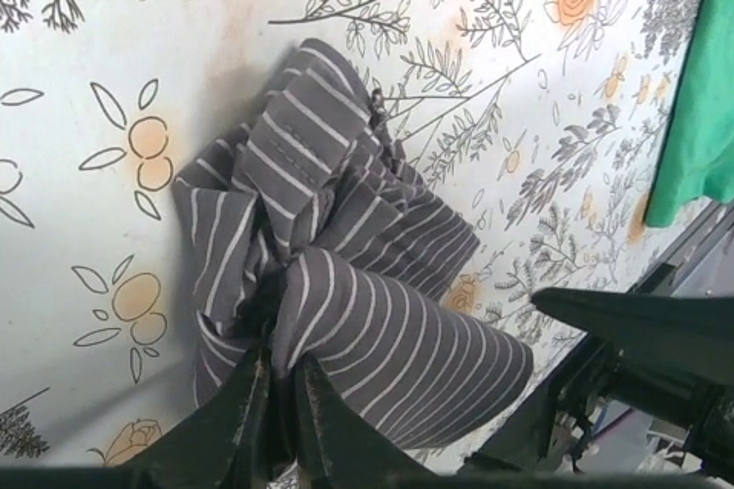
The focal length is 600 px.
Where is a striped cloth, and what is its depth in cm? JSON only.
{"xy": [321, 236], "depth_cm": 15.5}
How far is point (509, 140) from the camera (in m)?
0.24
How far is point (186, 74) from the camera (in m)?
0.13
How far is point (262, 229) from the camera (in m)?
0.14
